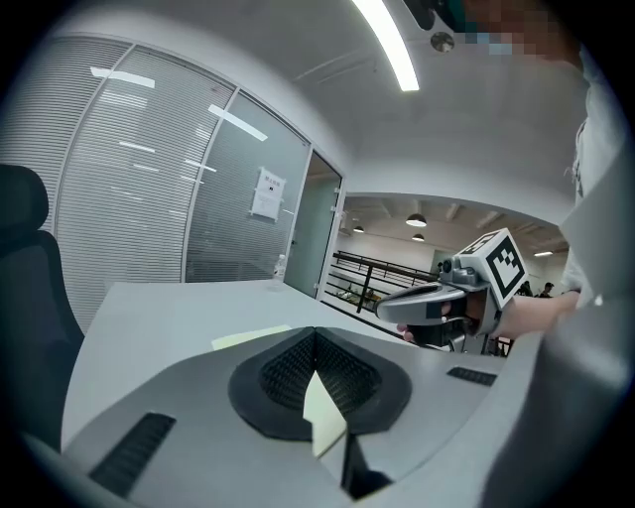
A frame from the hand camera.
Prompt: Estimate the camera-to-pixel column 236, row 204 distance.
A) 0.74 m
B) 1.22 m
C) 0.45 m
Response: B)

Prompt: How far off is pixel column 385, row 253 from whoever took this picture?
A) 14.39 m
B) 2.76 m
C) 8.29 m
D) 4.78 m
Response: D)

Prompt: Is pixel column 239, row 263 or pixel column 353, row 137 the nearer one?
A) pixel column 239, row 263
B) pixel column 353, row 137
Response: A)

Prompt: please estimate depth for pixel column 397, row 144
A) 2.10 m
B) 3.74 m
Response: A)

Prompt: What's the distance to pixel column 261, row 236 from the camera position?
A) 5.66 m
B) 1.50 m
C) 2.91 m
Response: B)

